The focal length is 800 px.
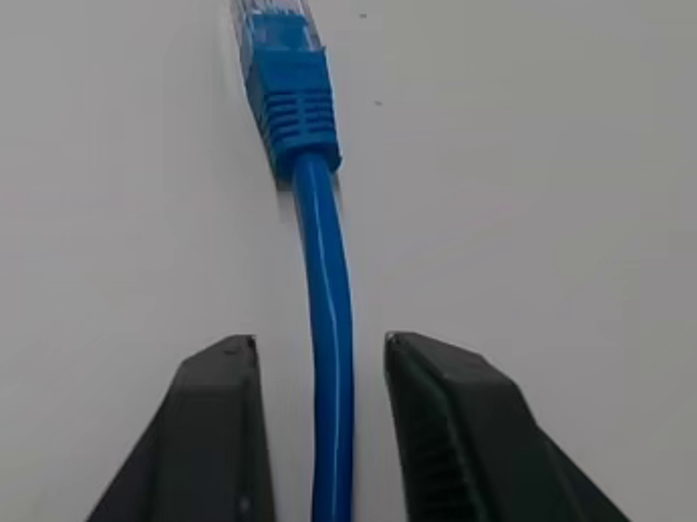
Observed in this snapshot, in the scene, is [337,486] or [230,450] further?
[337,486]

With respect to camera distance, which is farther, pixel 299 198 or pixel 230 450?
pixel 299 198

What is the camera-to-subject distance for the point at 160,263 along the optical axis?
0.116 meters

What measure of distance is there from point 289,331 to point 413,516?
38mm

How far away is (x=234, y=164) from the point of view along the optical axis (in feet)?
0.421

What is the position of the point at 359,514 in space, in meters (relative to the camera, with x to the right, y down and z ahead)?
(0.001, 0.032, 0.099)

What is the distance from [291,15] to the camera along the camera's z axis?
0.405 ft

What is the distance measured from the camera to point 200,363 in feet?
0.275

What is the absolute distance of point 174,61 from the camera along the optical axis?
13.7 centimetres

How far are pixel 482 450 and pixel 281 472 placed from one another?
3.7 cm

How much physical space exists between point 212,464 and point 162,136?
74mm

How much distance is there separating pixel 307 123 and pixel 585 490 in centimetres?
6.5

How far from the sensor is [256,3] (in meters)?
0.127

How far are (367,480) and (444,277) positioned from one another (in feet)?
0.117

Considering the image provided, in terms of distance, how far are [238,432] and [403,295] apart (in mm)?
54

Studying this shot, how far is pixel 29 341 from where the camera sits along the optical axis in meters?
0.104

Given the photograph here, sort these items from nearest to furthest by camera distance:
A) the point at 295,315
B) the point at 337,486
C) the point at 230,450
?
the point at 230,450, the point at 337,486, the point at 295,315

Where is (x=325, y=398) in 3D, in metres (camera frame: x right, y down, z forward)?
(-0.003, 0.016, 0.094)

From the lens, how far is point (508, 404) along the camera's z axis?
0.253ft

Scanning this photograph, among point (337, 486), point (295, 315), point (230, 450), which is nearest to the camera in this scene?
point (230, 450)

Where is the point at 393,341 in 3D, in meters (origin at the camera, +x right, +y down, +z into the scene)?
(0.005, 0.010, 0.095)

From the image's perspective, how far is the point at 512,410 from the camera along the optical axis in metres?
0.077
